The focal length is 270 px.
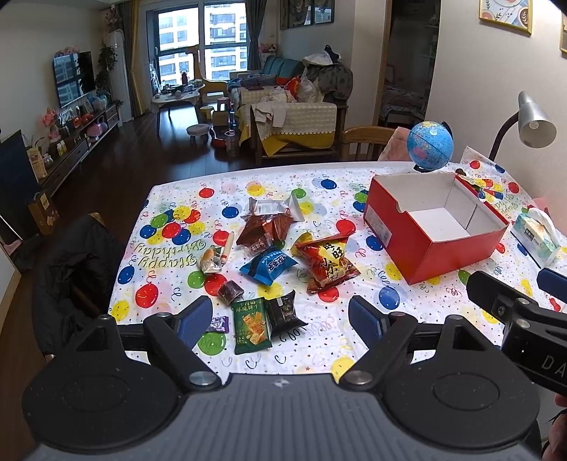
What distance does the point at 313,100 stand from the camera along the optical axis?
2.07m

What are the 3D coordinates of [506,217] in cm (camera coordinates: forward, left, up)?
(61.6, -72.1, 6.0)

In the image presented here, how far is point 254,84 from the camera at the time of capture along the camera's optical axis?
8.739ft

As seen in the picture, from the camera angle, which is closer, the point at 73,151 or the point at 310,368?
the point at 310,368

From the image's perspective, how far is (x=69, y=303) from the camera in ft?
1.33

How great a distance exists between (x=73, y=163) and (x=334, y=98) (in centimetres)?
278.2

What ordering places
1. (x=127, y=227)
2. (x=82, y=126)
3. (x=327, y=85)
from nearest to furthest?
(x=127, y=227)
(x=327, y=85)
(x=82, y=126)

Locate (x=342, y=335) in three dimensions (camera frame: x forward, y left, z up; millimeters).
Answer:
(374, -93, -150)

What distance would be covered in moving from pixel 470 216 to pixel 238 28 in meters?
4.98

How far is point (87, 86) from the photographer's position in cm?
269.9

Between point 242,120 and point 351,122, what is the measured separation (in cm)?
101.3

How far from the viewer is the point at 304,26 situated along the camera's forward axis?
254.8cm

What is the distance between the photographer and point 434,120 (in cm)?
118.8

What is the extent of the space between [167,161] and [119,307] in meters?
2.40

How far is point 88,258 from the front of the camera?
506 millimetres

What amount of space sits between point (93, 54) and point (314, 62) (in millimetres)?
3523

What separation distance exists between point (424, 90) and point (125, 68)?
4.79 m

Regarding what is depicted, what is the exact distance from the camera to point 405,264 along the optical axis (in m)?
0.45

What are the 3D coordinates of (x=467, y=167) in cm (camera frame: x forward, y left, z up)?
(80.1, -71.1, 26.0)

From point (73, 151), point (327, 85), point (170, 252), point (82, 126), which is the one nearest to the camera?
point (170, 252)

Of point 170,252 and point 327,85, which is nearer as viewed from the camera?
point 170,252

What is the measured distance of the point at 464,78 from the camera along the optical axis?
0.88 m

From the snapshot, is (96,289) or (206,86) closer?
(96,289)
